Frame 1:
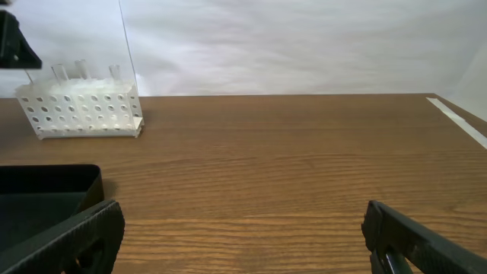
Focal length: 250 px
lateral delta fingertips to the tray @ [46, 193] Left: 273 mm
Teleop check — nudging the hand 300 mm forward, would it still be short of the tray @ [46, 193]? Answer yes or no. No
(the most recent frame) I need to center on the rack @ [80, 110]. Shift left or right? Left
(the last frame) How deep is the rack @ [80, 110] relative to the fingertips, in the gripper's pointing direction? Around 294 mm
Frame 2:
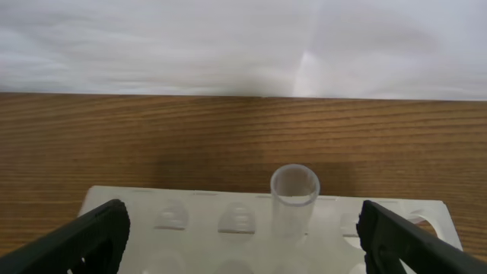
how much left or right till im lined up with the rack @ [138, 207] Left: 54 mm
